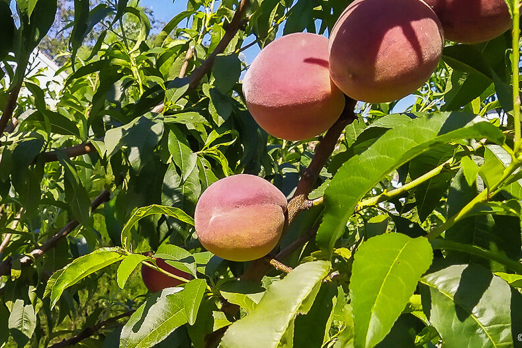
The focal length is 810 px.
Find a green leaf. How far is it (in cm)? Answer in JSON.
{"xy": [390, 161], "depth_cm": 40.0}
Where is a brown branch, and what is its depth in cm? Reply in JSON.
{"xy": [225, 38], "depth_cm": 72.8}
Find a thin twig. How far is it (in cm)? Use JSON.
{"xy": [49, 155], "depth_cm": 69.0}
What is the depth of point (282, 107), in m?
0.473
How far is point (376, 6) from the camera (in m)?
0.450
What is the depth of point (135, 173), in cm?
67.5
